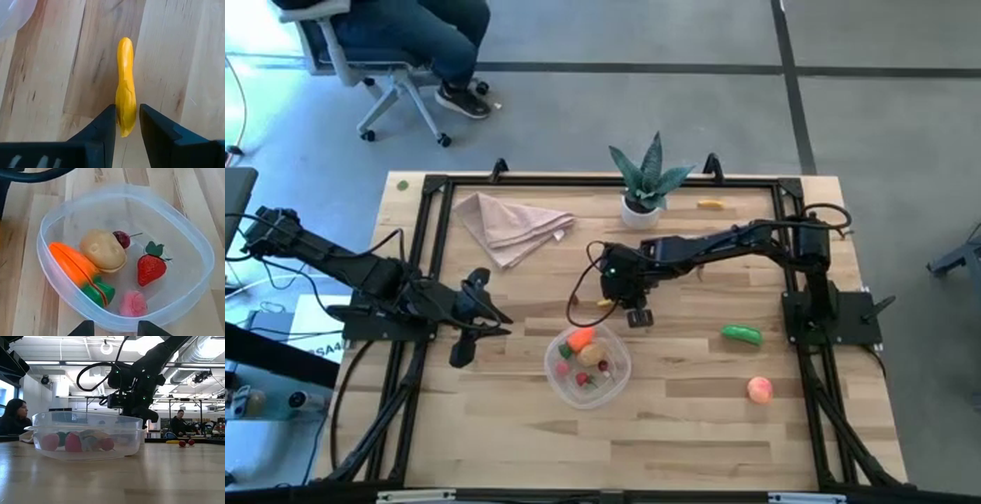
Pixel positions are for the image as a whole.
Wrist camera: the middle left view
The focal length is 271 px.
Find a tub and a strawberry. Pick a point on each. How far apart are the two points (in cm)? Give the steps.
Tub: pixel (193, 244), depth ≈ 34.5 cm
Strawberry: pixel (151, 268), depth ≈ 28.9 cm
Gap in the image plane ≈ 7.5 cm
Depth gap = 34.5 − 28.9 = 5.6 cm
Distance = √(gap in the image plane² + depth gap²) = √(7.5² + 5.6²) = 9.4 cm
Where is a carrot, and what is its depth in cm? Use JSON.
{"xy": [73, 264], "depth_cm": 27.1}
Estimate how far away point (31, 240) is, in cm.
33.5
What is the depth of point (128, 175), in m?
0.43
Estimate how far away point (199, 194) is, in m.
0.43
